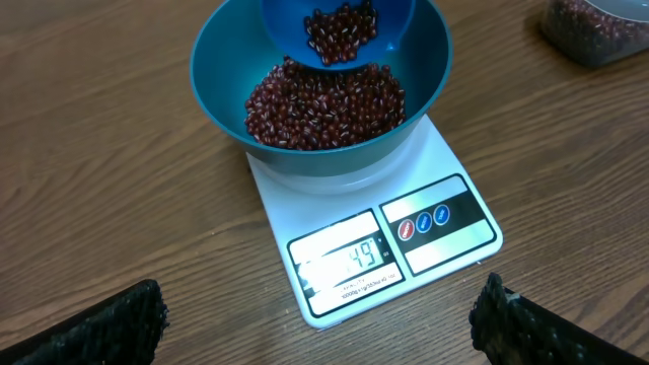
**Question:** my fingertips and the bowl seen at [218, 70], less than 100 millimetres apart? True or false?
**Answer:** false

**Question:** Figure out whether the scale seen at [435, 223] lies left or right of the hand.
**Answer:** right

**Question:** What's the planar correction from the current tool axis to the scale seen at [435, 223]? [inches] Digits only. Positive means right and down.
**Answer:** (3.1, 2.3)

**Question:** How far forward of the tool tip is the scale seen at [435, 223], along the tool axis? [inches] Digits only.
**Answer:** 5.1

